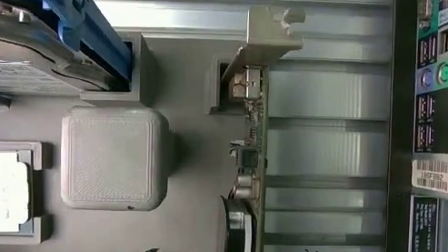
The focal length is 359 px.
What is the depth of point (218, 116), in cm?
23.9
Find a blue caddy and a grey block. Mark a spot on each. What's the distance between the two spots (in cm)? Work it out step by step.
Blue caddy: pixel (70, 1), depth ≈ 10.5 cm
Grey block: pixel (114, 155), depth ≈ 9.8 cm
Difference across the image ≈ 4.8 cm
Depth difference = 10.5 - 9.8 = 0.7 cm
Straight-line distance = sqrt(difference across the image^2 + depth difference^2) = sqrt(4.8^2 + 0.7^2) = 4.9 cm
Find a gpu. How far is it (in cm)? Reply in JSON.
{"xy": [241, 243], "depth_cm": 16.5}
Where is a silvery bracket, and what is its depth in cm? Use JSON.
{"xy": [266, 34], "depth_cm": 11.8}
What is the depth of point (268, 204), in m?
0.25
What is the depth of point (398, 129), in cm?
22.9
